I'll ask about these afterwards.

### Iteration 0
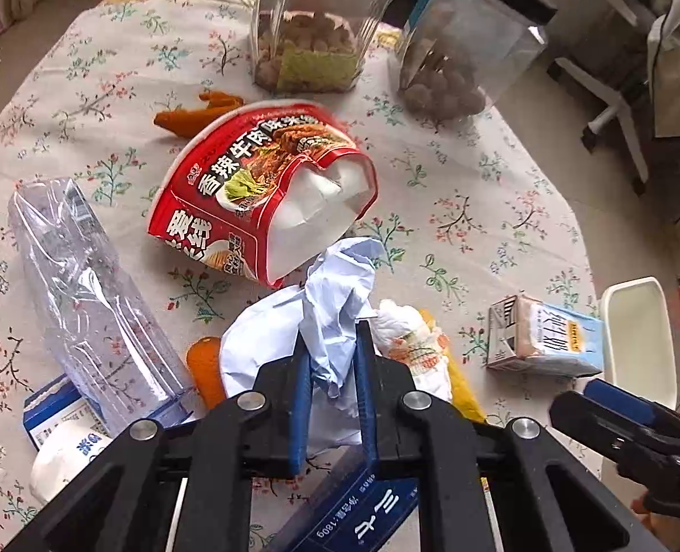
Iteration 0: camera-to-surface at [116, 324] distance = 14.4 centimeters.
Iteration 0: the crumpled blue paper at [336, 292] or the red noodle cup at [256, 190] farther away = The red noodle cup.

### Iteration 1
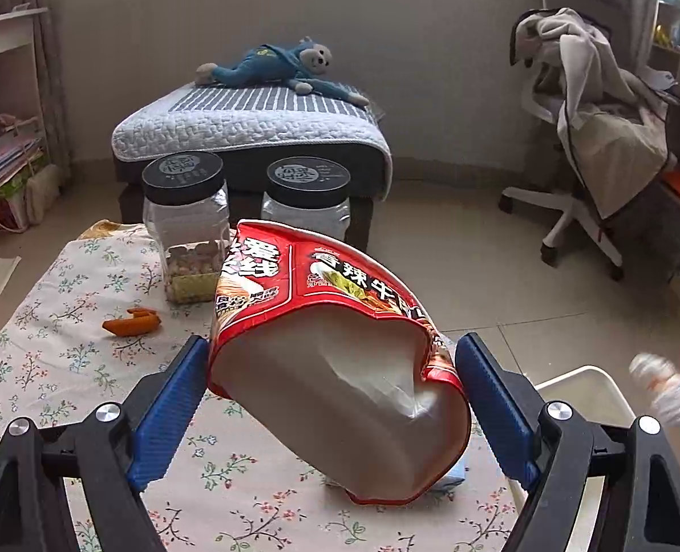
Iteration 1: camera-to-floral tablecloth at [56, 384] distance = 28.5 centimeters.
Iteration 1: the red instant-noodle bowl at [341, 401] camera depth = 9.5 centimeters.
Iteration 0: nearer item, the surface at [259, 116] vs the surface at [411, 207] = The surface at [259, 116].
